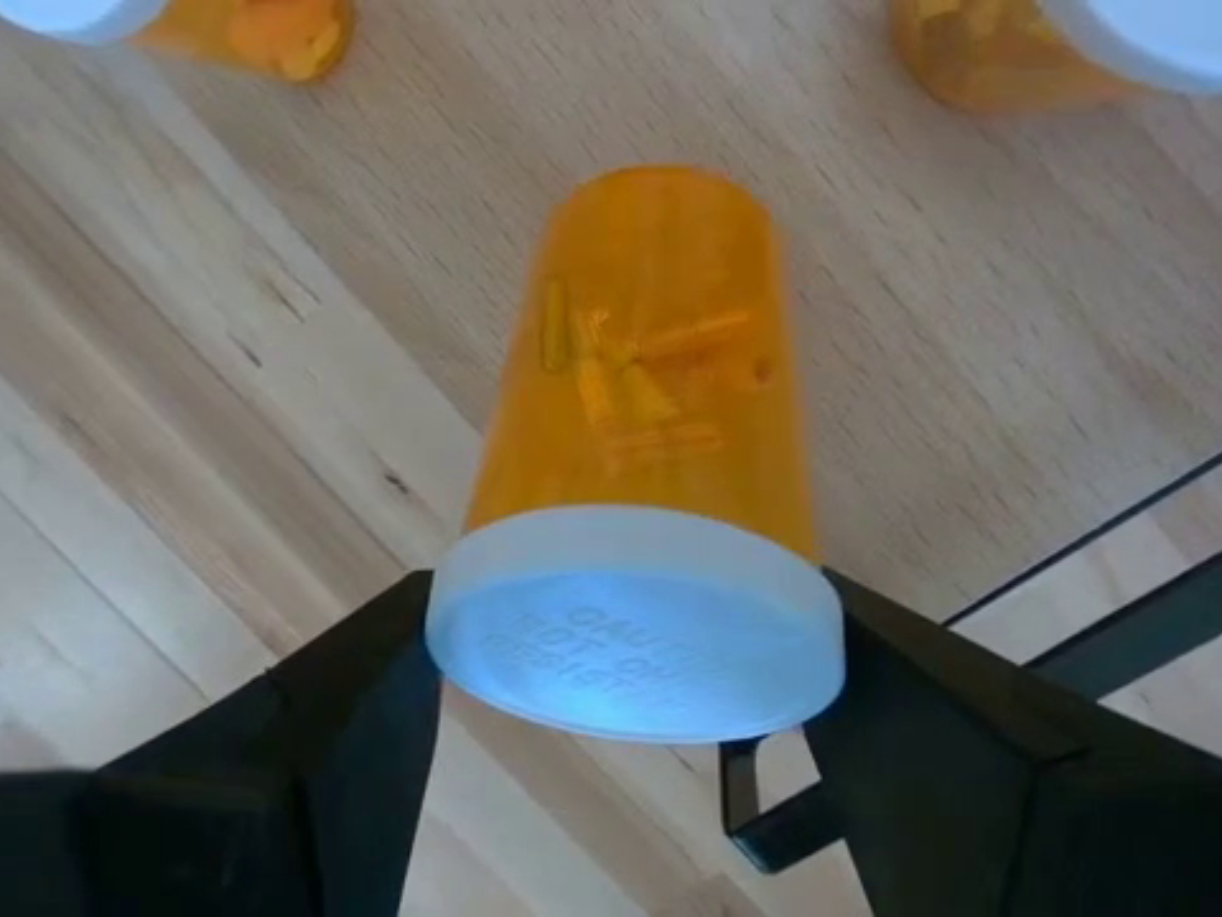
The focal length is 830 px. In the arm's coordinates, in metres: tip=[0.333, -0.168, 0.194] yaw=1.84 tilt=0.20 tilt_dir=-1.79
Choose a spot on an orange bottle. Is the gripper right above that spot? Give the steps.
Orange bottle: at (640, 436)
Where the gripper would land: (616, 602)
Error right in the image: about 0.003 m
Error up in the image: about 0.026 m
Image right, in the arm's axes = (cos(yaw), sin(yaw)) = (cos(1.84), sin(1.84)) = (-0.266, 0.964)
Image up, in the arm's axes = (-sin(yaw), cos(yaw)) = (-0.964, -0.266)
Move = error right * image right + error up * image up = 0.003 * (-0.266, 0.964) + 0.026 * (-0.964, -0.266) = (-0.026, -0.004) m
Goal = tip + move = (0.333, -0.168) + (-0.026, -0.004) = (0.307, -0.172) m
Distance to move = sqrt((-0.026)^2 + (-0.004)^2) = 0.026 m
Lined up (within 0.02 m)? 0.026 >= 0.02, so no
